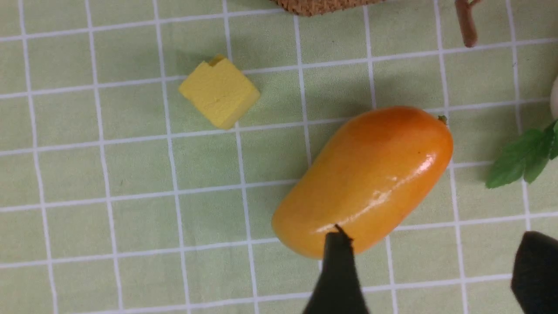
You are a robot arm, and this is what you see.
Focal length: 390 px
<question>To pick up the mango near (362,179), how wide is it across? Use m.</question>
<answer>0.063 metres</answer>
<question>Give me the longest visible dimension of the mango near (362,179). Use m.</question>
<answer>0.110 metres</answer>
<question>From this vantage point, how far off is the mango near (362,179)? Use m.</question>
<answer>0.221 metres</answer>
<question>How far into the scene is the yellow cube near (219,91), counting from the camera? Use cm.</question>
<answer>24.2 centimetres</answer>
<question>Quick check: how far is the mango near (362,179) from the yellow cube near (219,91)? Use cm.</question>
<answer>10.1 centimetres</answer>
